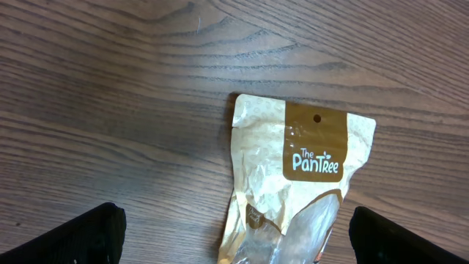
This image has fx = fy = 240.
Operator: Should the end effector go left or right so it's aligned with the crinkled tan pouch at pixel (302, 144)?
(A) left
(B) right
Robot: B
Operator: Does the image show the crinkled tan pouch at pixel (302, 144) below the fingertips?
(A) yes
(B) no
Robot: B
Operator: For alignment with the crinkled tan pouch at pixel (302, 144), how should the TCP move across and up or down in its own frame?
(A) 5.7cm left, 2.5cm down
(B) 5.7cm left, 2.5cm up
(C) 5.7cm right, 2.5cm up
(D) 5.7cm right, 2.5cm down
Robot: D
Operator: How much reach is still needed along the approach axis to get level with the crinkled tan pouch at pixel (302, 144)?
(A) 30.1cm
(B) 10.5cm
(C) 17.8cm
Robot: B
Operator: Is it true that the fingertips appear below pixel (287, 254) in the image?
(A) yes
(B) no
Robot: B
